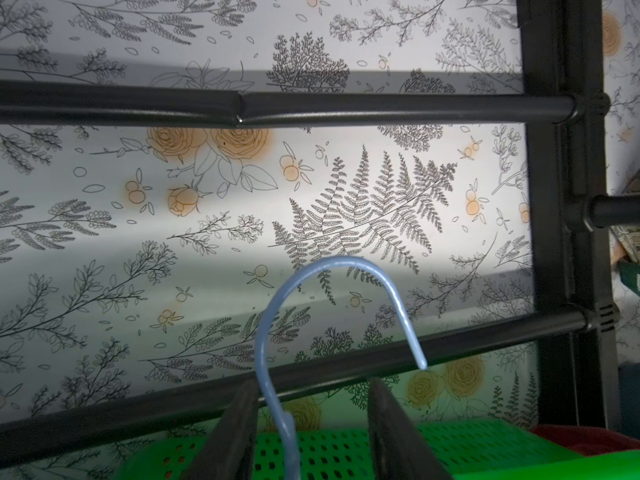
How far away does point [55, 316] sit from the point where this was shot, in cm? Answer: 15.1
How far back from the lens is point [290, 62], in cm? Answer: 18.6
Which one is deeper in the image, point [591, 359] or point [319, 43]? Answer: point [591, 359]
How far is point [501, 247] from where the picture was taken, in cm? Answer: 24.1
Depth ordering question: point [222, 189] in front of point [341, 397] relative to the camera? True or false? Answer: true
